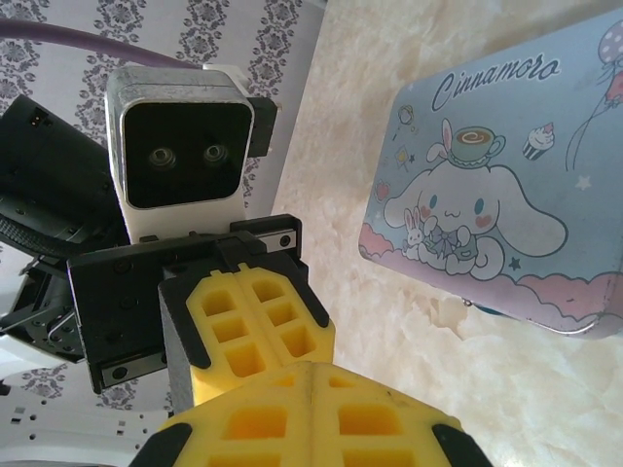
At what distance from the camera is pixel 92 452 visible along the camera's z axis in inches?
16.77

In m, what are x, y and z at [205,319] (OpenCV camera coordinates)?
(-0.034, 0.026, 0.121)

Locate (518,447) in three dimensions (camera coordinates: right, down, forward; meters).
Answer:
(0.122, 0.123, 0.223)

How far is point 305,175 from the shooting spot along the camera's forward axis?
63.3cm

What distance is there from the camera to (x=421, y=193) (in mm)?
233

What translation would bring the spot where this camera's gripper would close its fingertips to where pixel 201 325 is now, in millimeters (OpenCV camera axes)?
(-35, -8, 26)

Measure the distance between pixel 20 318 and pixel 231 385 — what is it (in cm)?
20.5

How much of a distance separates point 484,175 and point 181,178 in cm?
14.5

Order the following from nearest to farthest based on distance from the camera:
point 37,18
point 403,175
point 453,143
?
1. point 453,143
2. point 403,175
3. point 37,18

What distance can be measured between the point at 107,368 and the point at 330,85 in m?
0.561

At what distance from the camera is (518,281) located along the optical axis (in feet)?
0.535

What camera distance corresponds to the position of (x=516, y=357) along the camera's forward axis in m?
0.236

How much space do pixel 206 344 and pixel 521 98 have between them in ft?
0.576

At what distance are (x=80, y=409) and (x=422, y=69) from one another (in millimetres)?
530

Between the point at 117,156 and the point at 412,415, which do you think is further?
the point at 117,156

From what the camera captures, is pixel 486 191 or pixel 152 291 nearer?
pixel 152 291

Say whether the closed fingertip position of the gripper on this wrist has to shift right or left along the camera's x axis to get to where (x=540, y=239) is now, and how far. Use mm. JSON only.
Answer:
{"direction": "right", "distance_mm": 94}

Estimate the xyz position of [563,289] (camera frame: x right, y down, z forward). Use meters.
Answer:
(0.097, 0.020, 0.146)

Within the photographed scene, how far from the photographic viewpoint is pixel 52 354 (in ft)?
0.846

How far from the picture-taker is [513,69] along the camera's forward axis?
0.187 metres

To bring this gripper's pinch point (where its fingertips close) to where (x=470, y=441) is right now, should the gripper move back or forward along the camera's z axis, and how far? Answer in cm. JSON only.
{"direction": "back", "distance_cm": 3.5}

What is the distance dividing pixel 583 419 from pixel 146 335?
0.718 feet

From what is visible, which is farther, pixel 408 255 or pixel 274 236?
pixel 408 255

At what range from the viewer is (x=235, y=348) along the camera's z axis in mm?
116

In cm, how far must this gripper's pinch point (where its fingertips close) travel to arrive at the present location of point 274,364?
2.5

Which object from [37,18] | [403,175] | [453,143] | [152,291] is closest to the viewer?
[152,291]

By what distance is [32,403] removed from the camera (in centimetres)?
40.2
